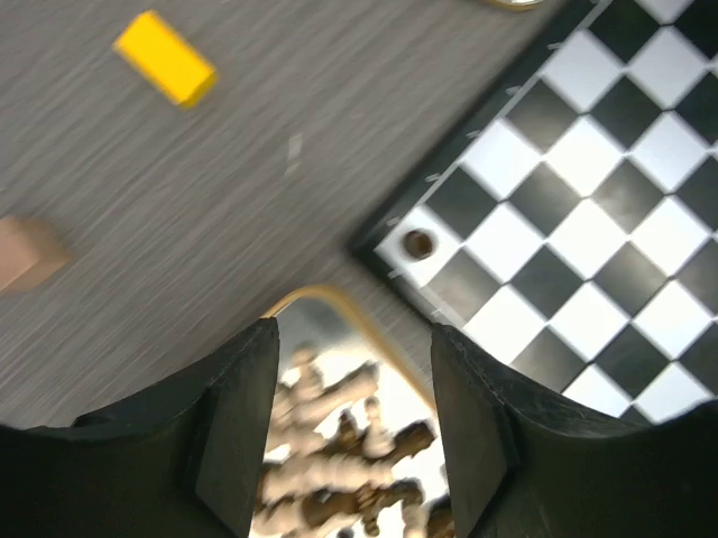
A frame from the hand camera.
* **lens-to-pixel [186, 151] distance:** 28.1cm
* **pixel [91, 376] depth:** 28.8cm
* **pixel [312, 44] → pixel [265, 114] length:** 4.8cm
